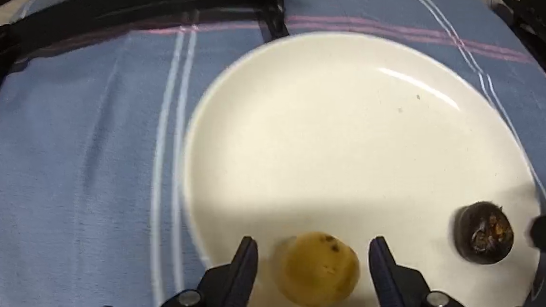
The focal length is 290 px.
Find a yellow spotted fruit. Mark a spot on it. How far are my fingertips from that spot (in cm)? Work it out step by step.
Where the fingertips would meet: at (311, 244), depth ≈ 13.1 cm
Yellow spotted fruit: at (318, 270), depth ≈ 12.4 cm
Ahead = object depth − fingertip depth = 12.4 − 13.1 = -0.7 cm
Right of the fingertips ≈ 0.3 cm
Down from the fingertips ≈ 1.1 cm
Total distance = √(ahead² + right² + down²) = √((-0.7)² + 0.3² + 1.1²) = 1.3 cm
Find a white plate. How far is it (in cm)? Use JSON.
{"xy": [359, 132], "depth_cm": 21.5}
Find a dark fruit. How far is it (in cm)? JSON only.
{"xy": [483, 229], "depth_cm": 16.1}
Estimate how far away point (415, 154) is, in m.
0.215
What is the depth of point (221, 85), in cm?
17.9
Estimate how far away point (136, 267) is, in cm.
14.0
